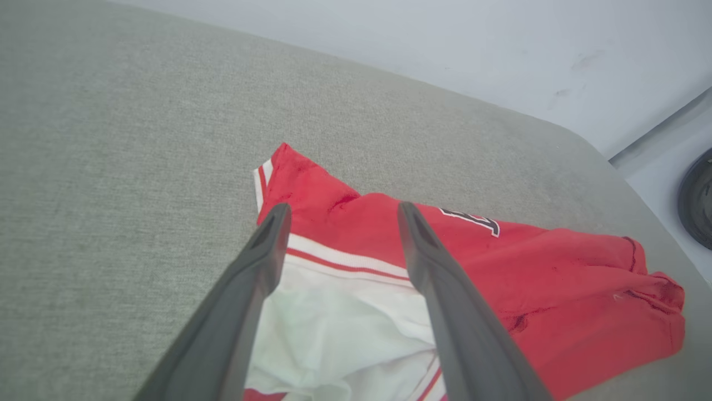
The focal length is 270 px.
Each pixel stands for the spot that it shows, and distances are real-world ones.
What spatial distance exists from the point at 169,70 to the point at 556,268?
419 mm

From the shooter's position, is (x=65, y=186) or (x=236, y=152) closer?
(x=65, y=186)

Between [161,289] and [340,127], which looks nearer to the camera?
[161,289]

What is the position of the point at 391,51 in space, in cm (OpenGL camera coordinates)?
(7.8, 29.4, -58.7)

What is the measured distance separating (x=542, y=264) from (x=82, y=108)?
1.347 feet

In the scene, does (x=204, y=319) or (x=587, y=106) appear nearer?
(x=204, y=319)

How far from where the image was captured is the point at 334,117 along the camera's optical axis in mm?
292

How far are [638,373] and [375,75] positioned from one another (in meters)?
0.44

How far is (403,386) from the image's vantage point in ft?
0.51

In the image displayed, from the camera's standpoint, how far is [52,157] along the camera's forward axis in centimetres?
16.8

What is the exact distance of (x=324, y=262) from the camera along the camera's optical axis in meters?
0.18

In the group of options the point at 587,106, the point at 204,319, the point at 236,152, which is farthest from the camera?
the point at 587,106

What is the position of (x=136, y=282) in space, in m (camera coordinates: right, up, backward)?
(-0.119, -0.051, -0.145)

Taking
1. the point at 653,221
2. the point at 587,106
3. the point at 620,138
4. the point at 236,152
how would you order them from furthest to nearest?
the point at 620,138 → the point at 587,106 → the point at 653,221 → the point at 236,152

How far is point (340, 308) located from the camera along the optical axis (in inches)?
6.64

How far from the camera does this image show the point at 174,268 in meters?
0.15

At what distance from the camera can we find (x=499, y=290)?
226mm

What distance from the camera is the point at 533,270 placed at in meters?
0.25

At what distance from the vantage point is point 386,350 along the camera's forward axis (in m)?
0.16

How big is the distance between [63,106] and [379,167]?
10.00 inches

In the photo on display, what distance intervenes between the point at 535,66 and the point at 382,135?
58.9 centimetres

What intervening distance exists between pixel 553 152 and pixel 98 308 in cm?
55.0

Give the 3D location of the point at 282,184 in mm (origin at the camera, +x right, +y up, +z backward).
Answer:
(-54, 4, -205)
